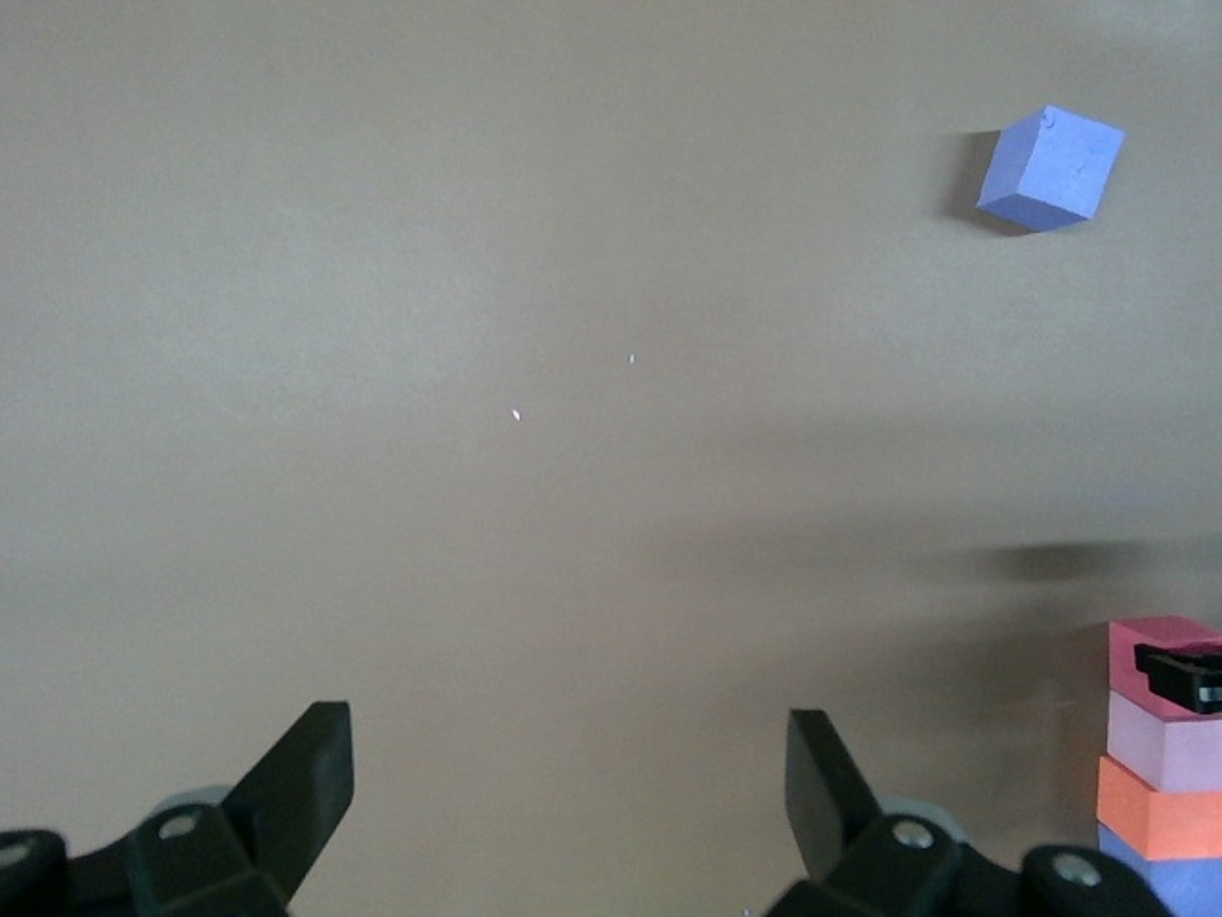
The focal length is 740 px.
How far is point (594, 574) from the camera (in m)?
0.605
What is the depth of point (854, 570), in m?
0.611
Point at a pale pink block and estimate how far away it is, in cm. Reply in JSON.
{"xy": [1173, 755], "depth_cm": 56.5}
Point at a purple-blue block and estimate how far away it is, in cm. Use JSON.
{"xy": [1054, 157], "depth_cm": 51.2}
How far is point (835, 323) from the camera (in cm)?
58.2
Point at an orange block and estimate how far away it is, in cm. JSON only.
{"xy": [1165, 826], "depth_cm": 57.5}
